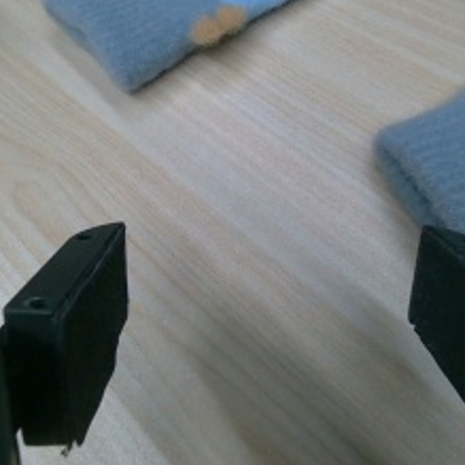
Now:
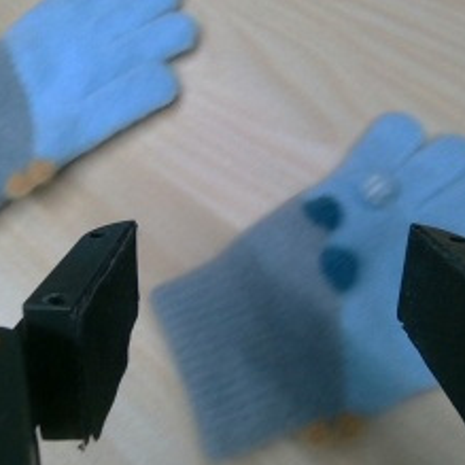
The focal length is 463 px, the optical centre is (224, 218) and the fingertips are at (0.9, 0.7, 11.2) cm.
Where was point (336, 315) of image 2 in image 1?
out of view
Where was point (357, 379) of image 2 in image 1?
out of view
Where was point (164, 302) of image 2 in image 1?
[404, 136]
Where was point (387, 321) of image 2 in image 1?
out of view
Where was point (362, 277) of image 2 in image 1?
out of view
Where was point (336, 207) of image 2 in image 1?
out of view
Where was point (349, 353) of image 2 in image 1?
out of view
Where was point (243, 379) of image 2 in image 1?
out of view
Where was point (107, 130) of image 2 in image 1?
out of view
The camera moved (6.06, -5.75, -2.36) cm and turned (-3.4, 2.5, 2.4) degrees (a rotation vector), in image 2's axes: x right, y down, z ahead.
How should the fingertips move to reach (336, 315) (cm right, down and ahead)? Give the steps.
In image 1: out of view, so can't triangulate
Estimated depth ≈ 14.0 cm
Right of the camera = (x - centre x) × depth / focal length = (336 - 224) × 14.0 / 463 = 3.4 cm
Down from the camera = (y - centre y) × depth / focal length = (315 - 218) × 14.0 / 463 = 2.9 cm
Offset = (right, down, depth) - fingertips = (3.4, 2.9, 14.0) - (0.9, 0.7, 11.2) = (2.5, 2.2, 2.8) cm
Would closing now pinch that exact spot? no
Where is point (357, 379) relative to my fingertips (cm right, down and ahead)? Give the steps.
In image 1: out of view, so can't triangulate
Estimated depth ≈ 13.7 cm
Right of the camera = (x - centre x) × depth / focal length = (357 - 224) × 13.7 / 463 = 3.9 cm
Down from the camera = (y - centre y) × depth / focal length = (379 - 218) × 13.7 / 463 = 4.8 cm
Offset = (right, down, depth) - fingertips = (3.9, 4.8, 13.7) - (0.9, 0.7, 11.2) = (3.0, 4.1, 2.5) cm
Would closing now pinch that exact spot? no
